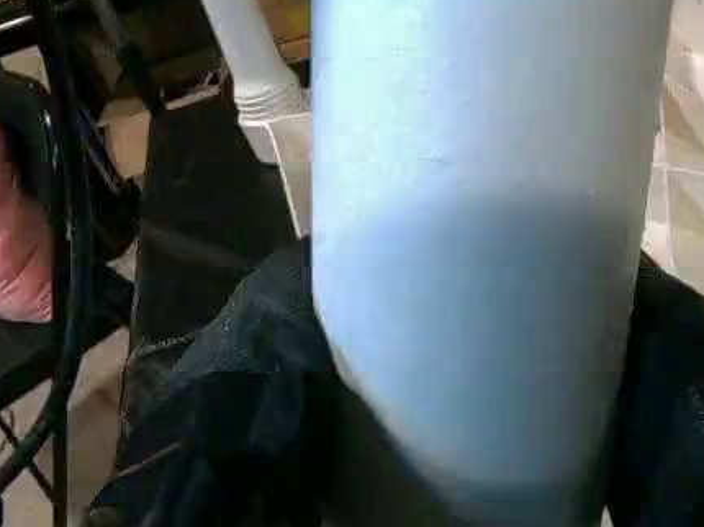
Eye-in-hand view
### Estimate depth: the leg @ (469, 67).
About 60 mm.

### i need the depth for the spot at (526, 177)
Roughly 63 mm from the viewpoint.

### Quick one: depth of the spot at (557, 177)?
Roughly 63 mm.

